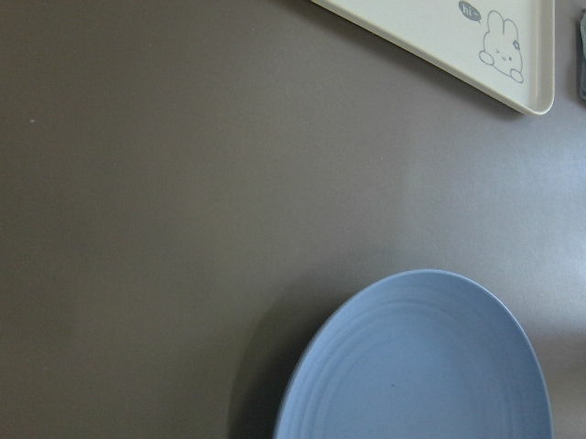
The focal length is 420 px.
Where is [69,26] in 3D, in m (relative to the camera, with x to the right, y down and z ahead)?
(-0.122, -0.106, 0.230)

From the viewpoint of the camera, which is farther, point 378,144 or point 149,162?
point 378,144

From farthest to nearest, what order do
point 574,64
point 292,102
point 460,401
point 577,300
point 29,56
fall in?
point 574,64 → point 577,300 → point 460,401 → point 292,102 → point 29,56

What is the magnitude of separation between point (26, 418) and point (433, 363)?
247 mm

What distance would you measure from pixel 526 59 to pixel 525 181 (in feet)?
0.41

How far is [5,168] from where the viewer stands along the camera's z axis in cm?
20.7

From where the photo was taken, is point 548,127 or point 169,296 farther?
point 548,127

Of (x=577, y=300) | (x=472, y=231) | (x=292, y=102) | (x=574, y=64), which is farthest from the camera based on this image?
(x=574, y=64)

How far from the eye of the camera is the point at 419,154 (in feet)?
1.09

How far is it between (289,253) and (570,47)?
410 millimetres

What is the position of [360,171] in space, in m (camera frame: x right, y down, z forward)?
(0.048, -0.036, 0.304)

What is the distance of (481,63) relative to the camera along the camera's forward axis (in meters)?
0.38

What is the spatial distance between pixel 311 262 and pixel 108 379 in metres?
0.13

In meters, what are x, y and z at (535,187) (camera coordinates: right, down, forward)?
(0.223, -0.032, 0.391)

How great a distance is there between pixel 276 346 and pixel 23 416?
131 millimetres

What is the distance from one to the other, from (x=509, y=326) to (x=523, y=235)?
0.10 meters

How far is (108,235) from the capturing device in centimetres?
22.4

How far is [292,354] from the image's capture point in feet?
0.85

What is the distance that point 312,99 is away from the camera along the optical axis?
11.58 inches

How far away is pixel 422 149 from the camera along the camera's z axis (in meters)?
0.33

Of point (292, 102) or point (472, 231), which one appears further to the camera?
point (472, 231)

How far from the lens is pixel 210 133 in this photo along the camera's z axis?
0.26m

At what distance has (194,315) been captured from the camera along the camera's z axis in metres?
0.24
